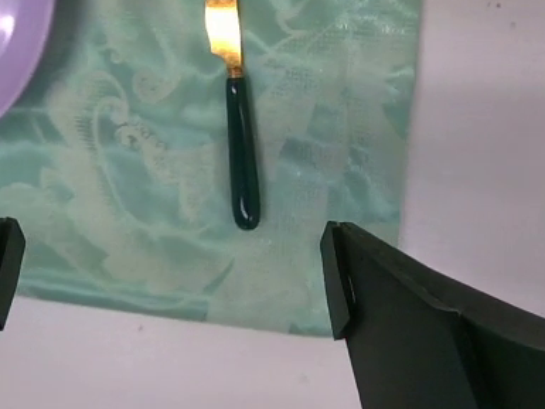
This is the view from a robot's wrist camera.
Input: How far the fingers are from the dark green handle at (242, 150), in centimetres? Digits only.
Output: 14.3
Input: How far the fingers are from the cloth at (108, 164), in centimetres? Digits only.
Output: 16.6
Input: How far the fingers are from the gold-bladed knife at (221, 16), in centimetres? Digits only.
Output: 15.8
